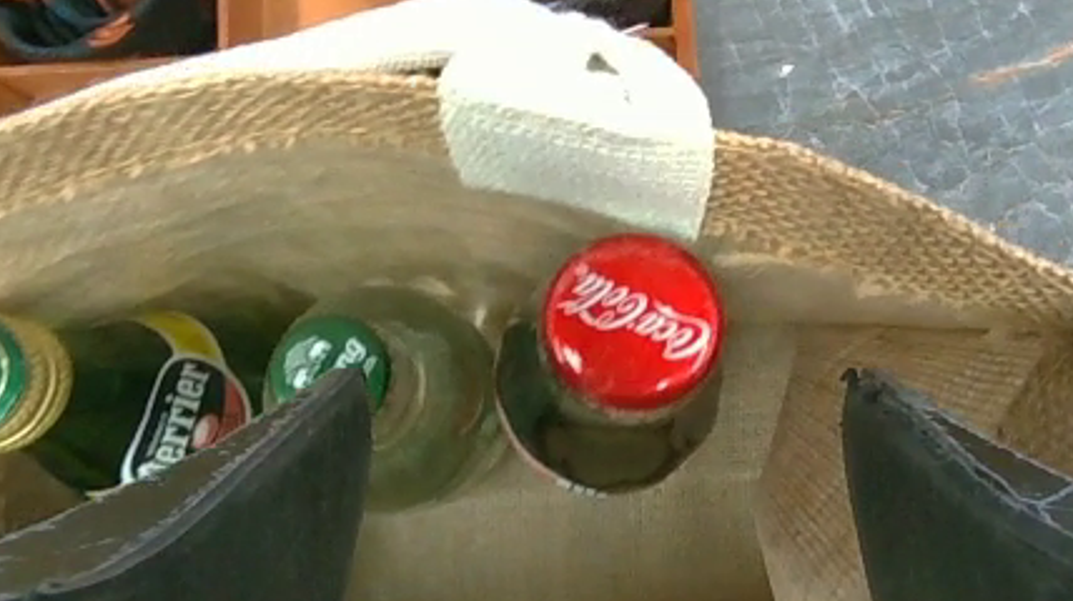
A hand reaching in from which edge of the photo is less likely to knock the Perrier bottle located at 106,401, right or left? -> right
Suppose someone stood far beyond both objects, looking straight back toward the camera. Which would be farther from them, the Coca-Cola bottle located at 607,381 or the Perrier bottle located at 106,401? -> the Coca-Cola bottle
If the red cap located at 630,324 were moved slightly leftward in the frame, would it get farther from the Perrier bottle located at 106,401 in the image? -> no
